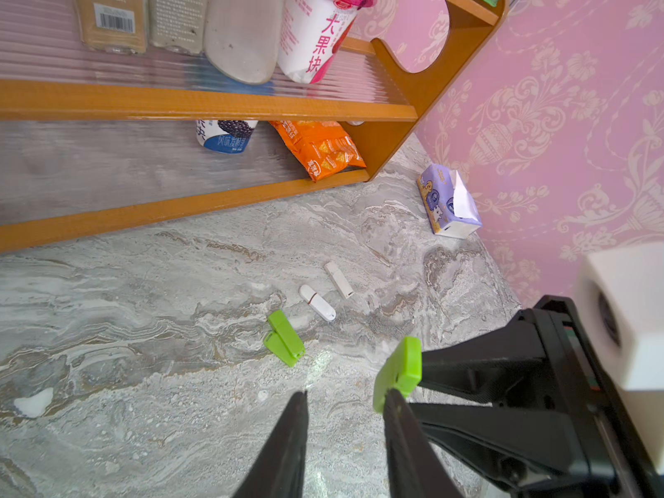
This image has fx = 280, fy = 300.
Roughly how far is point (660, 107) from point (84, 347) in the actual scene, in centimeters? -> 84
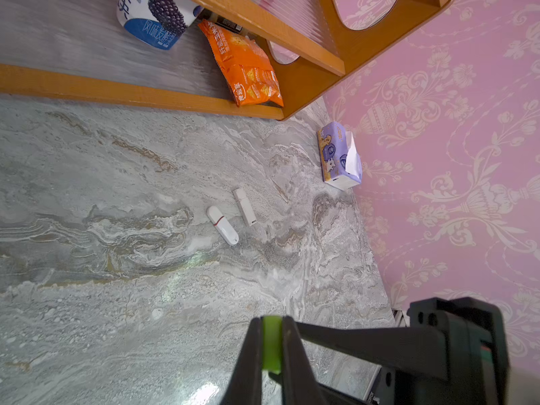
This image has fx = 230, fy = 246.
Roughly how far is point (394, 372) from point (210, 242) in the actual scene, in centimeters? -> 22
